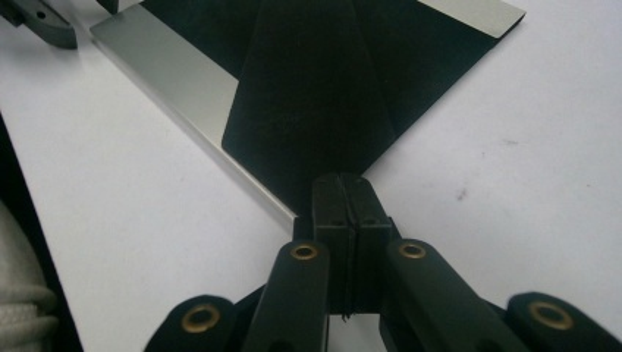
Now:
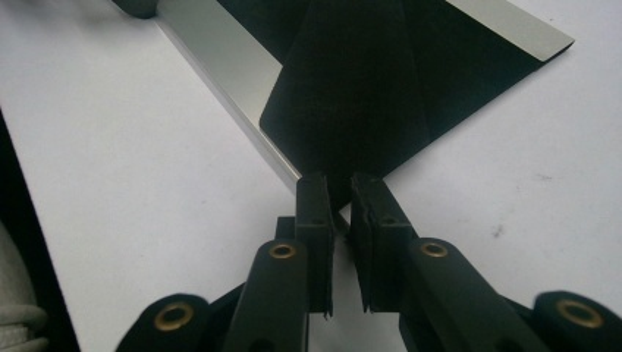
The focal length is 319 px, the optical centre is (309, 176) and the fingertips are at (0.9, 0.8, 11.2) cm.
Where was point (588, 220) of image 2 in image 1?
[551, 181]
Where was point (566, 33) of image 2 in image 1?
[517, 6]
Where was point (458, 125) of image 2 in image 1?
[422, 115]
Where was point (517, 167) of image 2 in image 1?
[480, 135]
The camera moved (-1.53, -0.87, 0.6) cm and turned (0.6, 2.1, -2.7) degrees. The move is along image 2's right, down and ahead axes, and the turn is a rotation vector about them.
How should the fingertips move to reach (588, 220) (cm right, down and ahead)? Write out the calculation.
Match in image 1: (551, 181)
Lens distortion: small
Without the rotation = (551, 181) rotated by (-0.6, -2.1, 2.7) degrees = (533, 195)
Disparity in x = 533 - 588 = -55 px
Pixels from centre = 533 - 309 = 224 px
Depth = (focal length * move right - pixels from centre * move ahead) / disparity = (319 * (-1.53) - 224 * 0.6) / (-55) = (-488.07 - 134.4) / (-55) = -622.47 / (-55) = 11.3 cm
Right of the camera = (x - centre x) * depth / focal length = (588 - 309) * 11.3 / 319 = 9.9 cm
Down from the camera = (y - centre y) * depth / focal length = (220 - 176) * 11.3 / 319 = 1.6 cm
Offset = (right, down, depth) - fingertips = (9.9, 1.6, 11.3) - (0.9, 0.8, 11.2) = (9.0, 0.8, 0.1) cm
Is that point where the fingertips would close? no
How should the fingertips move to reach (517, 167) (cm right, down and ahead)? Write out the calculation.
Match in image 1: (480, 135)
Lens distortion: small
Without the rotation = (480, 135) rotated by (-0.6, -2.1, 2.7) degrees = (467, 147)
Disparity in x = 467 - 517 = -50 px
Pixels from centre = 467 - 309 = 158 px
Depth = (focal length * move right - pixels from centre * move ahead) / disparity = (319 * (-1.53) - 158 * 0.6) / (-50) = (-488.07 - 94.8) / (-50) = -582.87 / (-50) = 11.7 cm
Right of the camera = (x - centre x) * depth / focal length = (517 - 309) * 11.7 / 319 = 7.6 cm
Down from the camera = (y - centre y) * depth / focal length = (167 - 176) * 11.7 / 319 = -0.3 cm
Offset = (right, down, depth) - fingertips = (7.6, -0.3, 11.7) - (0.9, 0.8, 11.2) = (6.7, -1.1, 0.5) cm
Is that point where the fingertips would close? no
